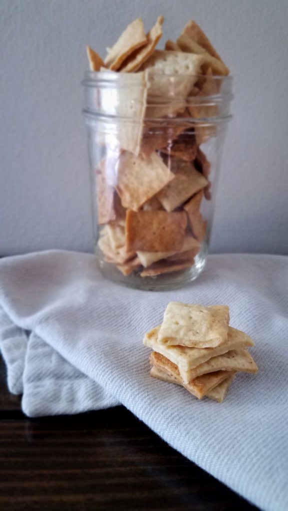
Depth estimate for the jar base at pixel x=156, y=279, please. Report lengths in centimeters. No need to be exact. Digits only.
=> 40
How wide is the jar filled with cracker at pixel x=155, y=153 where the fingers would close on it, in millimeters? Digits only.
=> 75
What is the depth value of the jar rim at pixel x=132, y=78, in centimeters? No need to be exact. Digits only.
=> 36
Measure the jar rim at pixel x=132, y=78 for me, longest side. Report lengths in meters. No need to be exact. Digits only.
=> 0.08
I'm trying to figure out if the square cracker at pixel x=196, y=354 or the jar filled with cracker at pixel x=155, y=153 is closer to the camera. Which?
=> square cracker
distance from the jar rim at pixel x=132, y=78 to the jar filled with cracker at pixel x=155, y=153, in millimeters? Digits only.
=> 44
